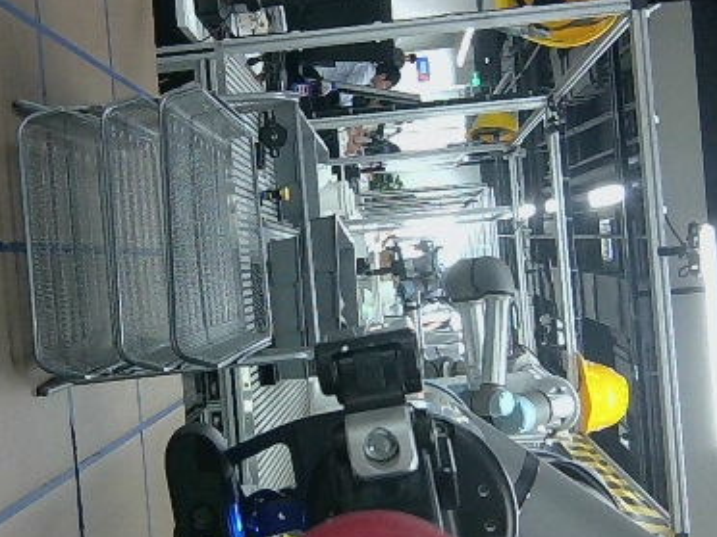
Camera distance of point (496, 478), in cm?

The camera is separated from point (496, 478) by 31.3 cm.

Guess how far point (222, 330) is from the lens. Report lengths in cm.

The camera sees point (222, 330) at a depth of 104.3 cm.

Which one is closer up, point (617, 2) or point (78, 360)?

Between point (78, 360) and point (617, 2), the nearer to the camera turns out to be point (78, 360).

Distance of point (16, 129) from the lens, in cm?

The z-distance from the camera to point (16, 129) is 86.4 cm.

